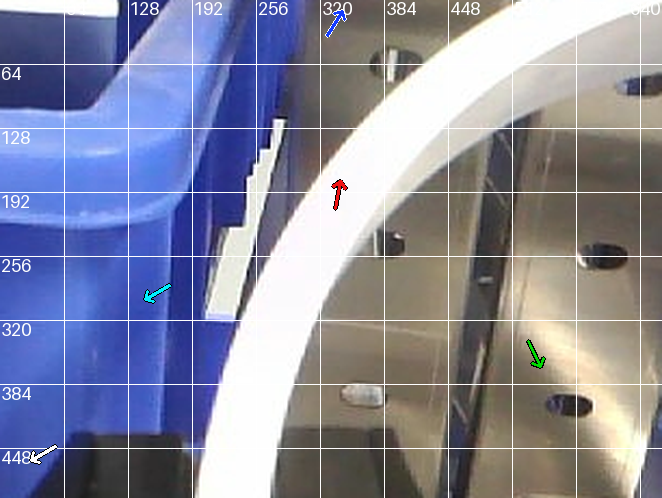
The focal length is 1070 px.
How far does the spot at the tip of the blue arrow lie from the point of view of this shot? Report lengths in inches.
Roughly 10 inches from the viewpoint.
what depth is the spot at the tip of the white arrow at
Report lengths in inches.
Looks like 8 inches.
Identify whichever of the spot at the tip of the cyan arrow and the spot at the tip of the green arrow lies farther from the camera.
That would be the spot at the tip of the green arrow.
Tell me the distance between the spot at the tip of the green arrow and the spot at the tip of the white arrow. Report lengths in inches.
Straight line: 6 inches.
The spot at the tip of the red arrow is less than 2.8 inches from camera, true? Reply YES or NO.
NO
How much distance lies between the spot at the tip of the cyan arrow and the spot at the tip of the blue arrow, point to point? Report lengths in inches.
3 inches
